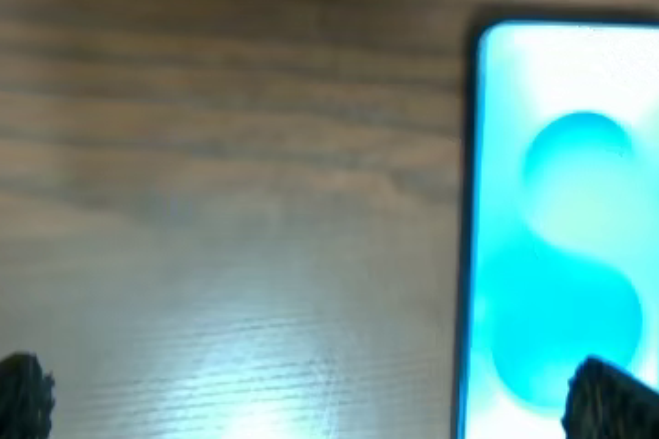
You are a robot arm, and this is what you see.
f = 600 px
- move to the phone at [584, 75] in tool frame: 0.085 m right, 0.020 m up, 0.110 m forward
